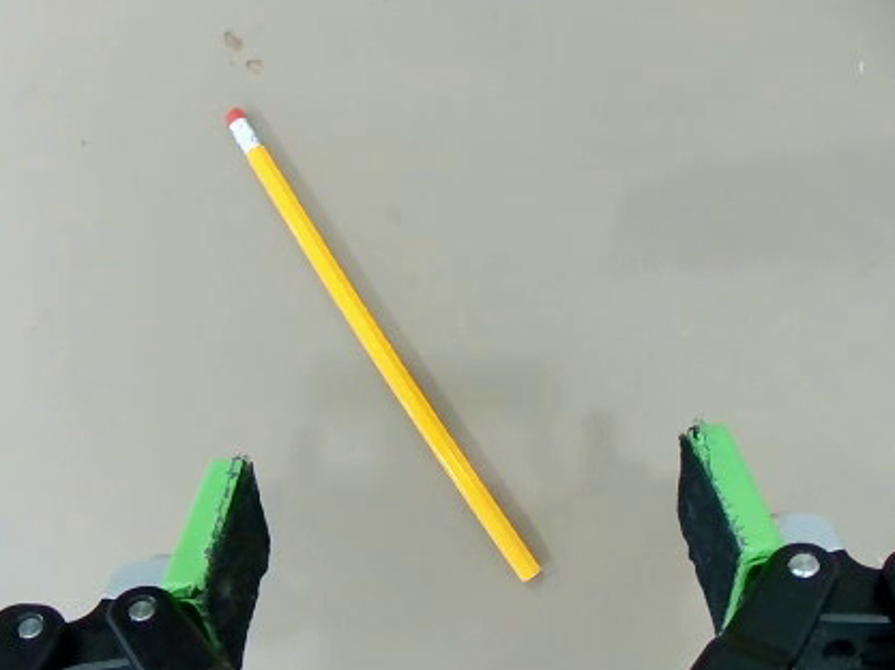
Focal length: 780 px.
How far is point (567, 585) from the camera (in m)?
0.234
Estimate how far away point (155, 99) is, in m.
0.274
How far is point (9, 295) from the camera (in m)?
0.277
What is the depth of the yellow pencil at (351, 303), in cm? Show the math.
Real size: about 18.5 cm
Edges: (228, 115), (532, 579)
Size in pixels = sqrt((532 - 228)^2 + (579 - 115)^2) = 555 px
Distance from the camera = focal length * real size / size in pixels = 780 * 18.5 / 555 = 26.0 cm
